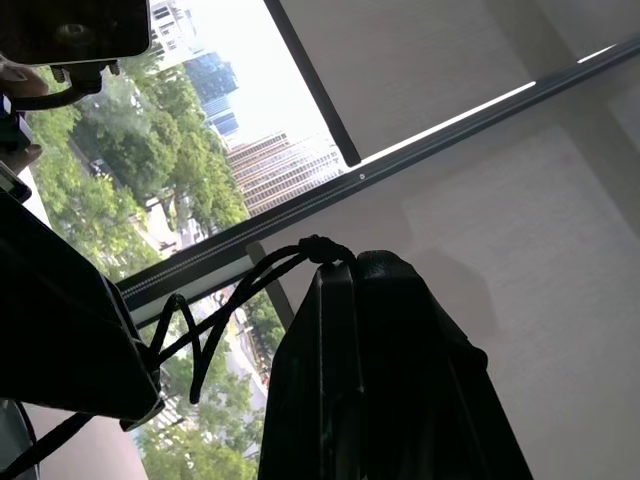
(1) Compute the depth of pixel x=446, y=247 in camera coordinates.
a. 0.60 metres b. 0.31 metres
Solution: a.
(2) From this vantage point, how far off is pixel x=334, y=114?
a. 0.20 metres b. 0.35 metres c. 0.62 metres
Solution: c.
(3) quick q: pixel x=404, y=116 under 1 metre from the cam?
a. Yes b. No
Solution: a.
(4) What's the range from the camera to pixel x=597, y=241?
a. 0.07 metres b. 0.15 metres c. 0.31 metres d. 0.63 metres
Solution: d.
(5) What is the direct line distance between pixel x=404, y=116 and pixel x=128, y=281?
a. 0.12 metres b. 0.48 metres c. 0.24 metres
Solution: b.
